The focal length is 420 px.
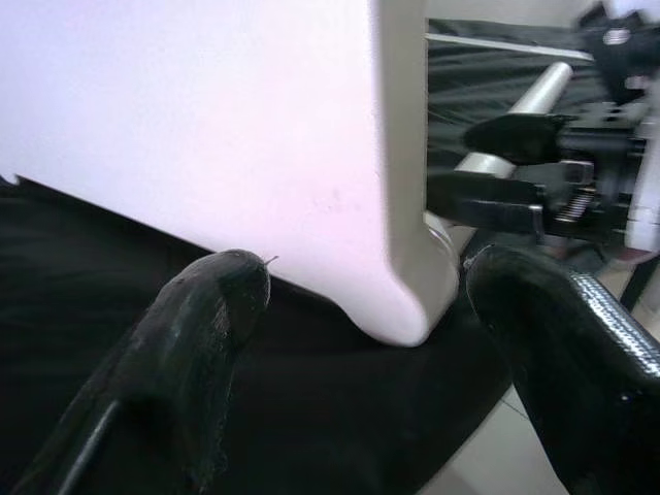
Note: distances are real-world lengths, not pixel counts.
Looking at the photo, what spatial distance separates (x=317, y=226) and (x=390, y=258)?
0.04 meters

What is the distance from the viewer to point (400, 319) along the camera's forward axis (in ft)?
0.76

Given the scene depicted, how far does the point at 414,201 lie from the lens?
0.20 m

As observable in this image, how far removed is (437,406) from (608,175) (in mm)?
139

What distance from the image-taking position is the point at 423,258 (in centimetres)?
21.8

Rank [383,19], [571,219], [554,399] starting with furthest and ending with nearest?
[571,219], [383,19], [554,399]

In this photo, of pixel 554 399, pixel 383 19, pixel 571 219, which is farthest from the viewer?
pixel 571 219

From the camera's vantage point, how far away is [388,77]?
0.503 ft

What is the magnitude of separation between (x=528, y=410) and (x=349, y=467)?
0.15 metres

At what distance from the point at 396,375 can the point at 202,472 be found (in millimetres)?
182

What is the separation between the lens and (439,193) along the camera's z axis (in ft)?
0.74

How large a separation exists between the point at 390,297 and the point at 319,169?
0.08m

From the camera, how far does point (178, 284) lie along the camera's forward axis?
0.250 feet

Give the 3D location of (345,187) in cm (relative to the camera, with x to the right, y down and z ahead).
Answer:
(0.6, -2.6, 18.7)

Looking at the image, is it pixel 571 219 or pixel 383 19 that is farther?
pixel 571 219

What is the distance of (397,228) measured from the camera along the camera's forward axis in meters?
0.19

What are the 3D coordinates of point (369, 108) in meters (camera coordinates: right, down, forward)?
(0.014, -0.052, 0.158)

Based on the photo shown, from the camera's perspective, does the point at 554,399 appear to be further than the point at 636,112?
No

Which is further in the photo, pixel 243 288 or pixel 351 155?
pixel 351 155

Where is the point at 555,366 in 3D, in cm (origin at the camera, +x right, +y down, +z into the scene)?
(3.7, 2.0, 6.9)

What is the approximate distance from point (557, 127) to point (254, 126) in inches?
6.08

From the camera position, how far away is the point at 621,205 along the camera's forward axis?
0.18 m

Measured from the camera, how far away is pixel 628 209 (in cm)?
17.6
